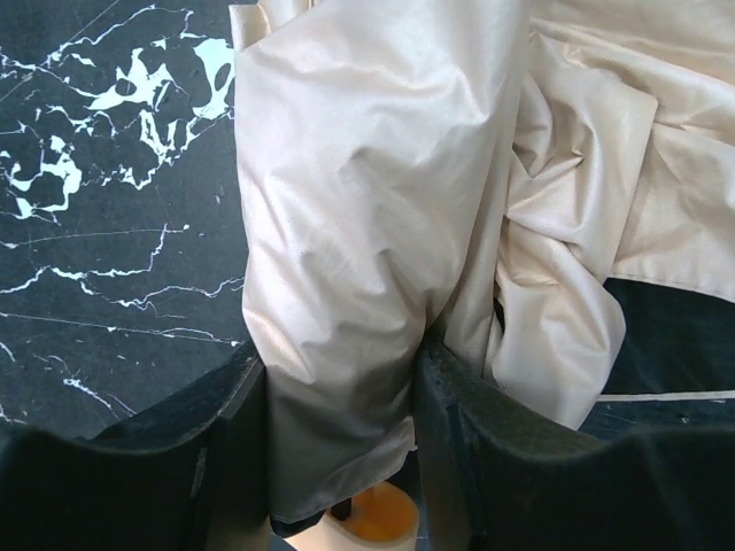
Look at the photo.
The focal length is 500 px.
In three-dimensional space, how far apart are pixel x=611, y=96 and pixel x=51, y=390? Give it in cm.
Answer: 24.7 cm
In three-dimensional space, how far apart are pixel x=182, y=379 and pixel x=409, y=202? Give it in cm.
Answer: 14.0 cm
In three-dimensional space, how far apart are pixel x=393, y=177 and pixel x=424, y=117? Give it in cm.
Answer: 1.3 cm
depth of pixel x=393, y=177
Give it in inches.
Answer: 3.8 in
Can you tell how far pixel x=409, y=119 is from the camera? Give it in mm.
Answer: 95 mm
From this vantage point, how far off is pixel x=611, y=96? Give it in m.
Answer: 0.125 m
